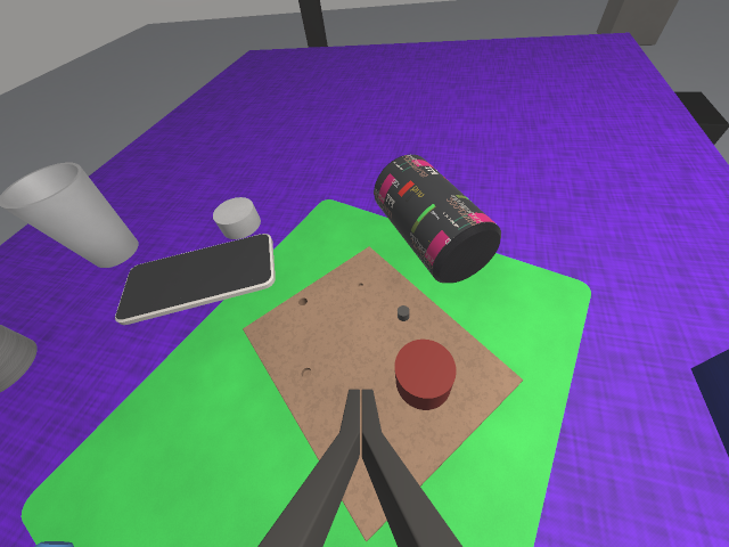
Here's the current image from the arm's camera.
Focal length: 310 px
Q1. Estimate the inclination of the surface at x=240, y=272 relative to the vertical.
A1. 90 deg

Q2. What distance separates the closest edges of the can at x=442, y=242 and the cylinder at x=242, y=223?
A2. 13.8 centimeters

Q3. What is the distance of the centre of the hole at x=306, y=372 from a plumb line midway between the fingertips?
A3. 6.6 centimeters

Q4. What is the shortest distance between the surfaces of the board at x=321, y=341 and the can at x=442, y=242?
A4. 1.6 centimeters

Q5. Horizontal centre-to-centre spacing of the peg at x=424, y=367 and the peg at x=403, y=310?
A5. 5.4 centimeters

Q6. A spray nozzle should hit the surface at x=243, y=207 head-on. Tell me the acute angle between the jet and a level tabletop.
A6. 90 deg

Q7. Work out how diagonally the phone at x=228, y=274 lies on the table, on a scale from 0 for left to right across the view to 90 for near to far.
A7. 14 deg

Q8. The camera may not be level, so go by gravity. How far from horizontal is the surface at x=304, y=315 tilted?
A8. 0 deg

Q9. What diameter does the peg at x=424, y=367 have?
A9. 3.9 centimeters

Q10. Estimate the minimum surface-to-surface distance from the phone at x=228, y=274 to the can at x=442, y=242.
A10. 12.0 centimeters

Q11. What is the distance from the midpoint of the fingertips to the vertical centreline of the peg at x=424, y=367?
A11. 4.8 centimeters

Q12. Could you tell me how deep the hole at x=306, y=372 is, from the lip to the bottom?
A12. 0.4 centimeters

